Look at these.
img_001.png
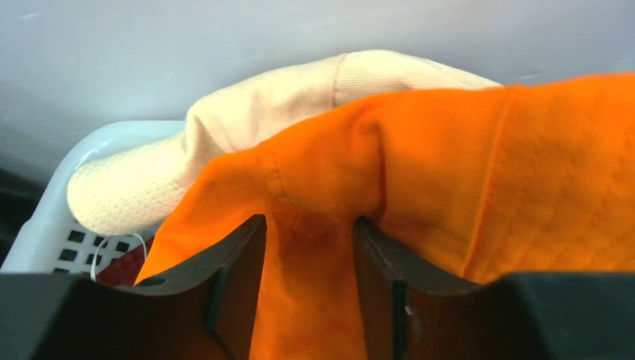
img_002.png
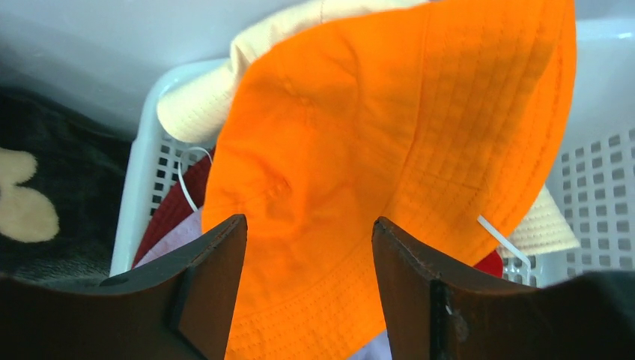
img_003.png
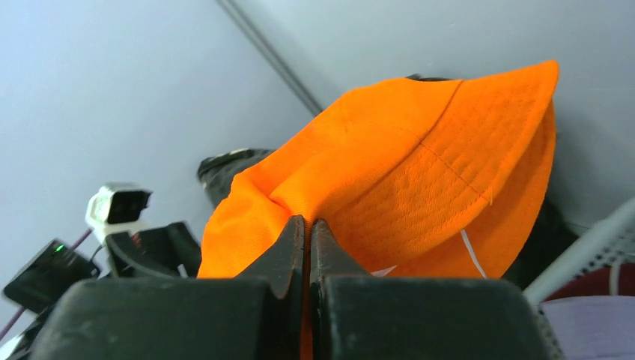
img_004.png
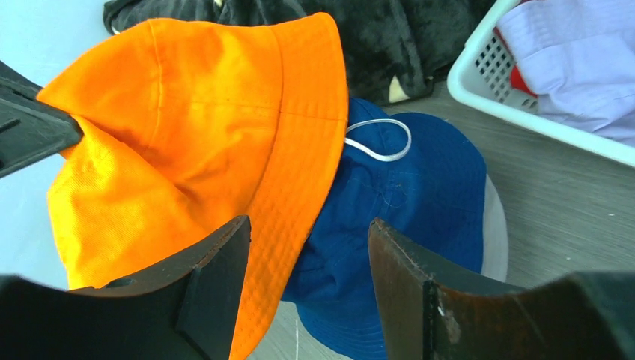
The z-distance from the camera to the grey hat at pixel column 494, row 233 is 0.263 metres.
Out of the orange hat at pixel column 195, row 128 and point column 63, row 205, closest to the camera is point column 63, row 205.
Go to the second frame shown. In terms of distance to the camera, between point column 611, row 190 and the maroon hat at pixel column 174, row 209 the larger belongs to the maroon hat at pixel column 174, row 209.
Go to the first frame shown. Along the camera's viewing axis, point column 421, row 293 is 0.057 metres out.
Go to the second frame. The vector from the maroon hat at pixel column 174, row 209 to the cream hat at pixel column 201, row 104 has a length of 0.086 metres.
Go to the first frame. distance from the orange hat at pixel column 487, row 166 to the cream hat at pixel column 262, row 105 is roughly 0.084 metres
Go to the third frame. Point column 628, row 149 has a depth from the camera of 0.322 metres.
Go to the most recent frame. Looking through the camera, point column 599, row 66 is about 0.304 metres away.
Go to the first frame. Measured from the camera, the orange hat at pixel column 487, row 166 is 0.097 metres away.
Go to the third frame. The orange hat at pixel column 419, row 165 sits 0.164 metres from the camera.
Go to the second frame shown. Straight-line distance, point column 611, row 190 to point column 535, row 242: 0.052 metres.
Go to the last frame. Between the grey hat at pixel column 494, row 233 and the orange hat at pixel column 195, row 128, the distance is 0.242 metres.
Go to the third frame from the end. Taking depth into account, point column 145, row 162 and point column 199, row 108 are 0.066 metres apart.
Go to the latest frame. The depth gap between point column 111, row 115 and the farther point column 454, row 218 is 0.063 metres.
